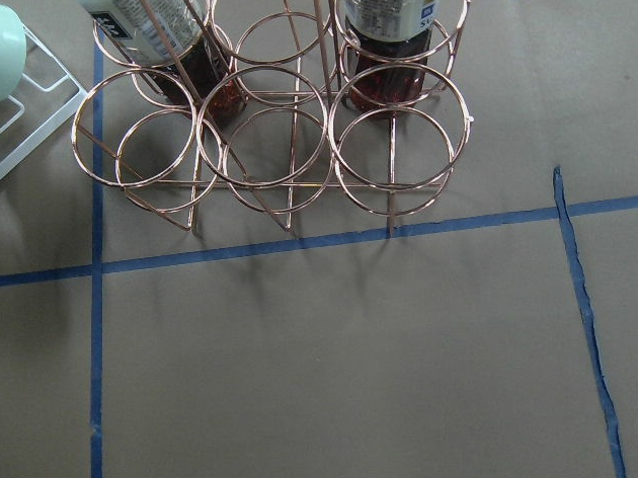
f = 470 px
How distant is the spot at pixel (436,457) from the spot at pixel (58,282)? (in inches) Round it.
About 14 inches.
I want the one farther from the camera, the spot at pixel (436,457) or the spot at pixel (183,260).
The spot at pixel (183,260).
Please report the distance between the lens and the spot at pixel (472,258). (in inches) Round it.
About 15 inches.
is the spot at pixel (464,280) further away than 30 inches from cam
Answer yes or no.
No.
